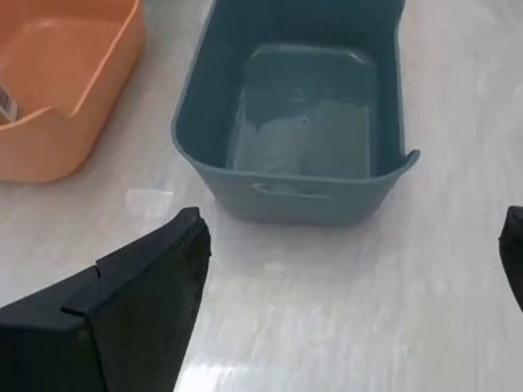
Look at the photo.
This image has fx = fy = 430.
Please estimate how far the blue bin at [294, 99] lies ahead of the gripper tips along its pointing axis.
262 millimeters.
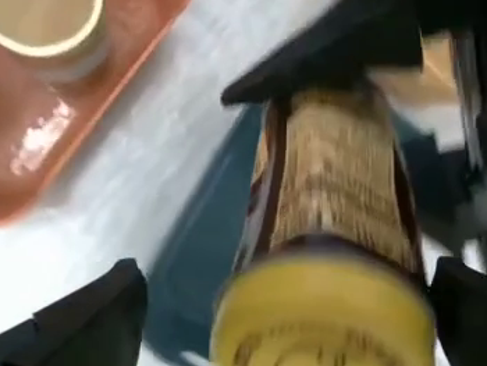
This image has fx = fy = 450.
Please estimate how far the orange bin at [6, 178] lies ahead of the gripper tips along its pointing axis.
190 millimeters.
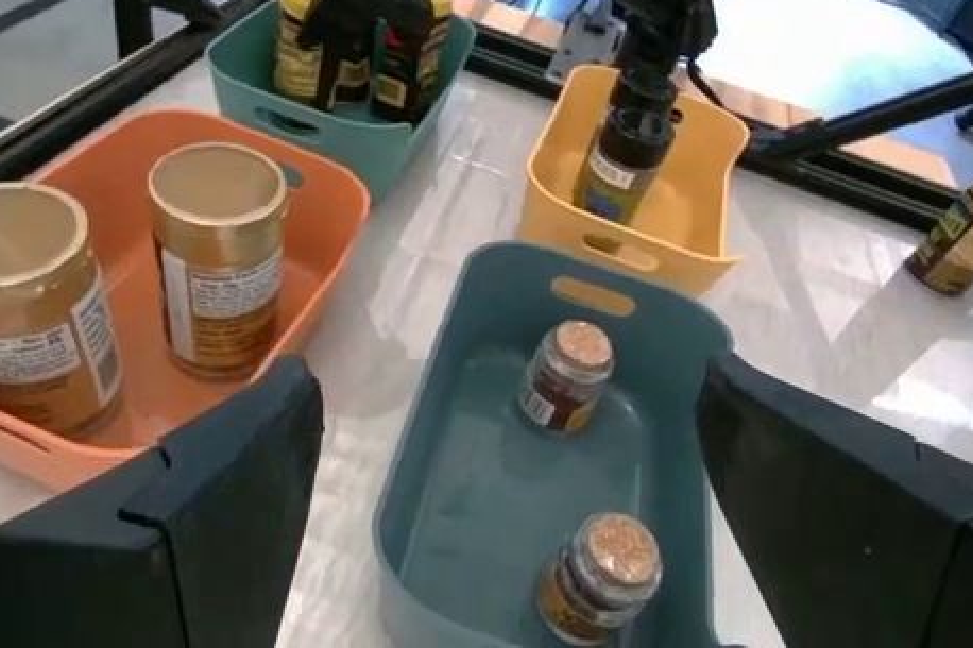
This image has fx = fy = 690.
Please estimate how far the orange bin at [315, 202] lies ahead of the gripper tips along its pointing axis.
288 millimeters.
